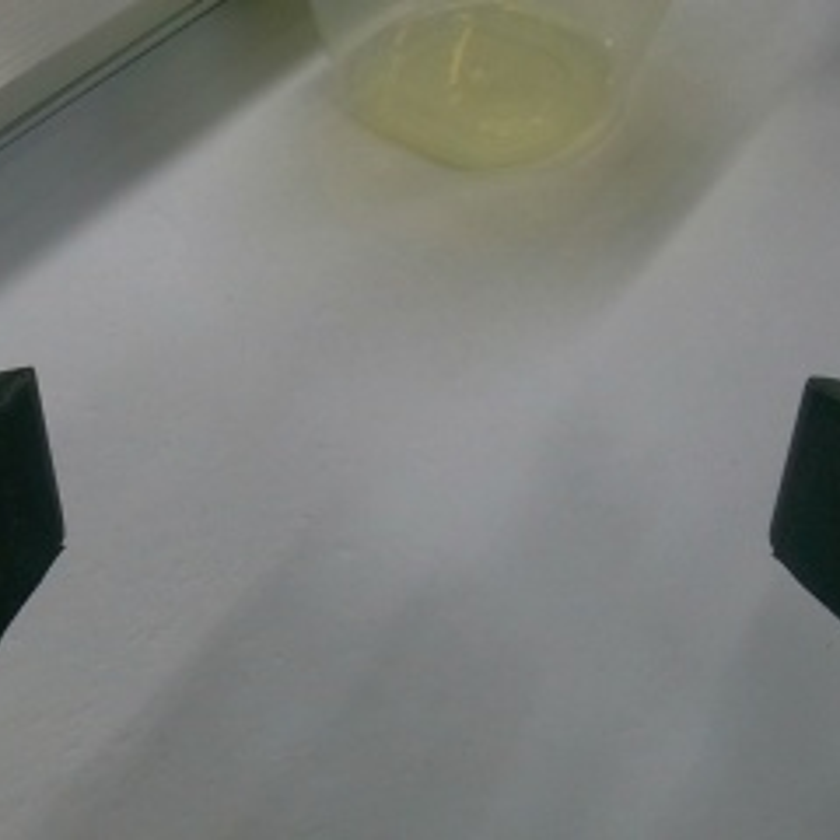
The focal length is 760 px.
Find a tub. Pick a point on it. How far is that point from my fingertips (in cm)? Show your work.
Where the fingertips would meet: at (432, 434), depth ≈ 11.2 cm
Tub: at (477, 82), depth ≈ 20.6 cm
Ahead = object depth - fingertip depth = 20.6 - 11.2 = 9.4 cm
Right of the fingertips ≈ 2.1 cm
Down from the fingertips ≈ -9.4 cm
Total distance = √(ahead² + right² + down²) = √(9.4² + 2.1² + (-9.4)²) = 13.5 cm
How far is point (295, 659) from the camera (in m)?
0.131
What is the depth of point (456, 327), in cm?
16.6
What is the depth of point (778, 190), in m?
0.183
